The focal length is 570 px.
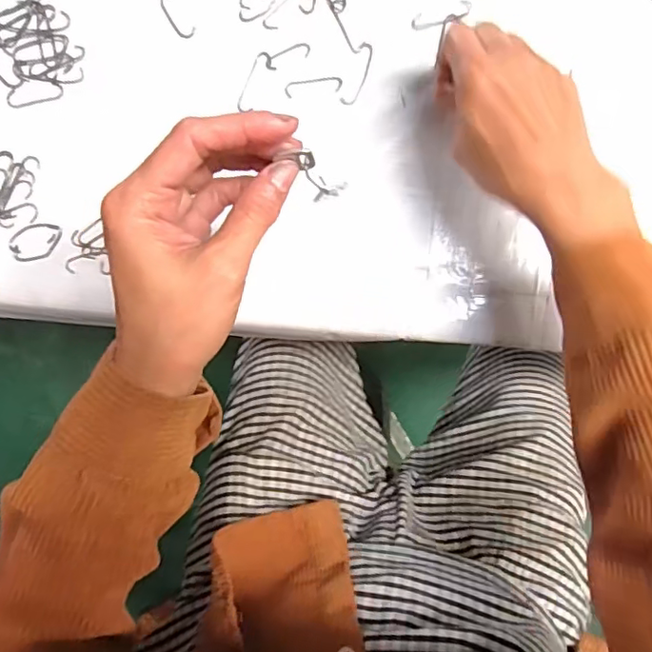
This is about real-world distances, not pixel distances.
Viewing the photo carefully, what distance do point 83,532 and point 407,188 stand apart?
281mm

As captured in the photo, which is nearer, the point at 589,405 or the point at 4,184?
the point at 589,405

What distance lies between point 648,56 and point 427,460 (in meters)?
0.383

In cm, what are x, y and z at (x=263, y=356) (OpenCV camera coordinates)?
(-6.0, 2.9, 54.2)

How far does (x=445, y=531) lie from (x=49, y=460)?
0.341m

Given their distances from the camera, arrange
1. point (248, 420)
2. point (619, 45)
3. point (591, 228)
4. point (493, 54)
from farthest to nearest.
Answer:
point (248, 420) → point (619, 45) → point (493, 54) → point (591, 228)

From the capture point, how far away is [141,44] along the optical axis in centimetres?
40.3

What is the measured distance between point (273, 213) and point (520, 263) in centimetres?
21.0

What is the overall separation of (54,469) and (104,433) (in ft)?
0.100

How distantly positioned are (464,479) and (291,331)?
231 millimetres

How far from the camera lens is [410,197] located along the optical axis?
0.387 m

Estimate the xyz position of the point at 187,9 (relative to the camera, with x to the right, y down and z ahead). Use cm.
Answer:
(-9.8, -22.4, 39.9)

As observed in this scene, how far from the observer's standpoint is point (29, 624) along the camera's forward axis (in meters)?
0.276

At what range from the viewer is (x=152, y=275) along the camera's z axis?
8.96 inches

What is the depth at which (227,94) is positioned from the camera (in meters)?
0.398

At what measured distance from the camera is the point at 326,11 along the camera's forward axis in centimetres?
39.0

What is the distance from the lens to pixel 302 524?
0.441 metres

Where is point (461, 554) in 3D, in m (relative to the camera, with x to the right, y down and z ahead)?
(0.109, 0.184, 0.461)

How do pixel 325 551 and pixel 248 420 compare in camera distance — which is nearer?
pixel 325 551

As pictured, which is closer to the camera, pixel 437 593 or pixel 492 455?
pixel 437 593

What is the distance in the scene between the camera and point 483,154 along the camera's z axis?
0.306 meters

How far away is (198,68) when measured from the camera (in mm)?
399

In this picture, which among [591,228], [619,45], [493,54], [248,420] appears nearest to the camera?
[591,228]
